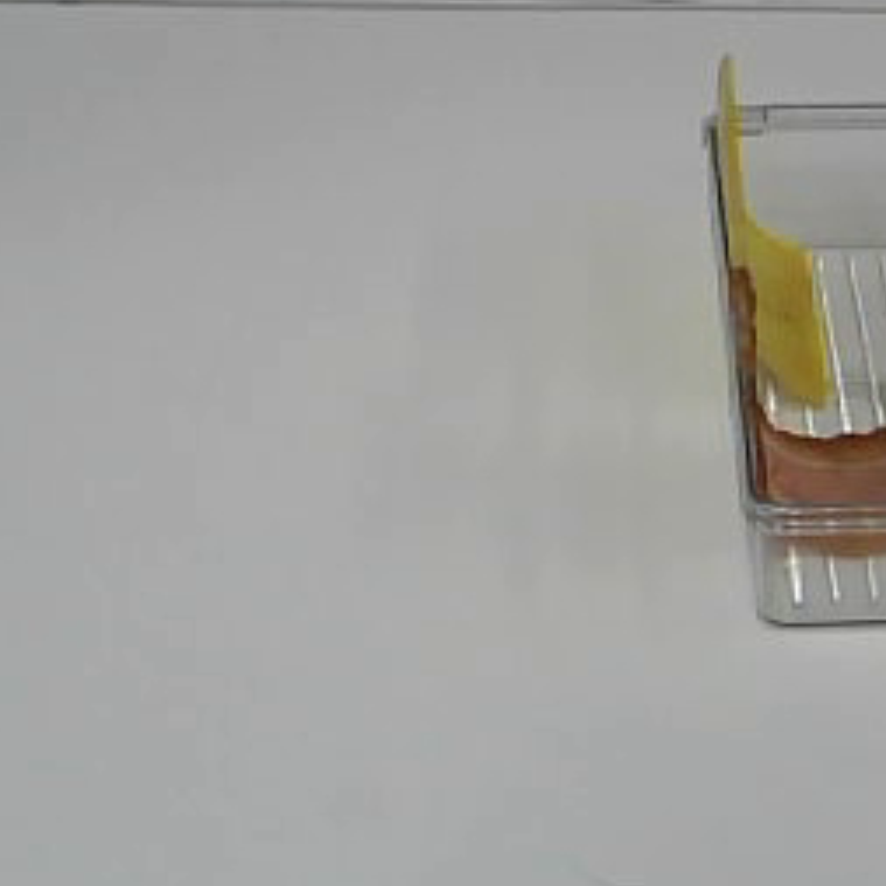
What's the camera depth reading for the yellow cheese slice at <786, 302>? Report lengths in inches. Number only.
21.1

